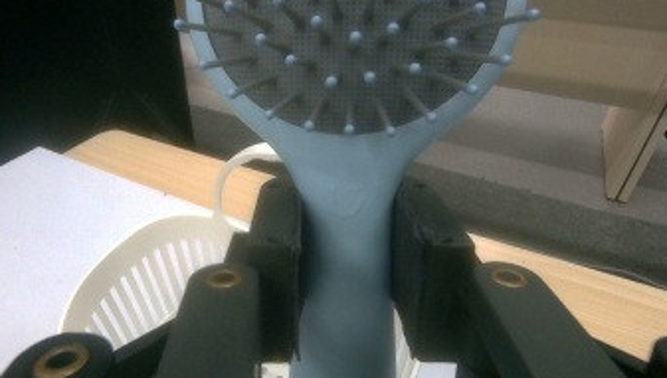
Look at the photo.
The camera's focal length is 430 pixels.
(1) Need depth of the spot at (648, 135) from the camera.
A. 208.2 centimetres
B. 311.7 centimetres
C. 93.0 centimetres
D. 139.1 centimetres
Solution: D
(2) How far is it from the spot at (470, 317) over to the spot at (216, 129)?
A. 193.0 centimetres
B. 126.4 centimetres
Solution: A
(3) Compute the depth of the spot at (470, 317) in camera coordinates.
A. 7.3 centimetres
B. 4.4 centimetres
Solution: A
